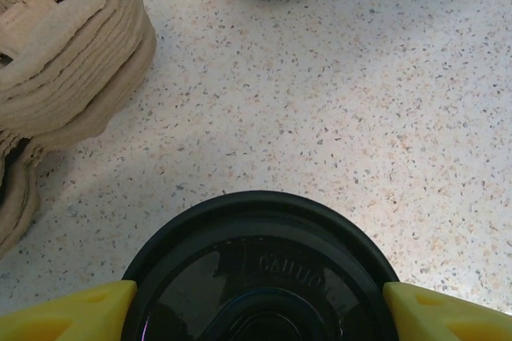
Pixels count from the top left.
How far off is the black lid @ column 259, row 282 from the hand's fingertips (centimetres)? 1.0
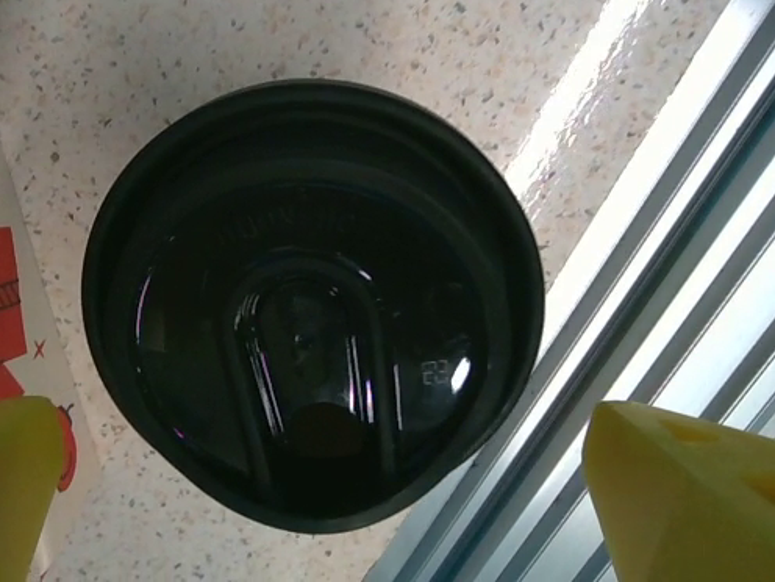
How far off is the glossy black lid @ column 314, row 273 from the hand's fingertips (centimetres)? 2.6
